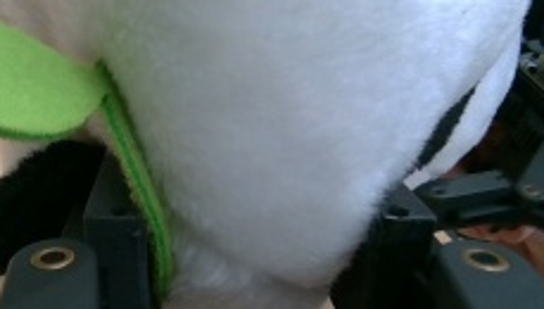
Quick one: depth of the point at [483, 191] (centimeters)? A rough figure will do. Approximately 21 cm.
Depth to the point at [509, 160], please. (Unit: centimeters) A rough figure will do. Approximately 23 cm.
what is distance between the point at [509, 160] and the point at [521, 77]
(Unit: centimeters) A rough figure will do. Approximately 5 cm.
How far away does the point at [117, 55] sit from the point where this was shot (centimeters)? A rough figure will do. Approximately 8 cm.
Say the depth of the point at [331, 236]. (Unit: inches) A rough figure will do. Approximately 3 in.
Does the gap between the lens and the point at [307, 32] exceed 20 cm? No.
